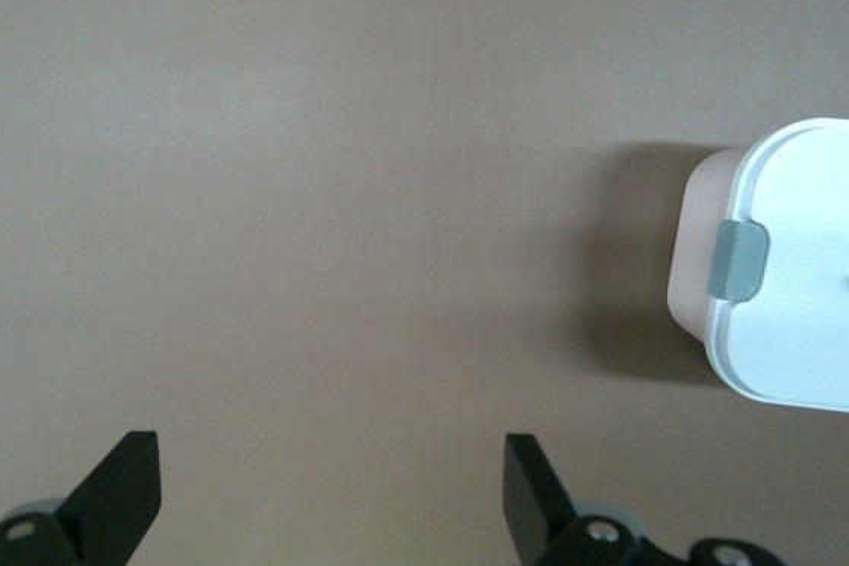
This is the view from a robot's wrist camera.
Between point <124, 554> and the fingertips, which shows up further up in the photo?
the fingertips
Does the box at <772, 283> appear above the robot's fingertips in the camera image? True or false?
true
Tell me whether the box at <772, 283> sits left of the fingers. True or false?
false
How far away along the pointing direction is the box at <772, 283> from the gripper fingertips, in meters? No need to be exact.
0.29 m
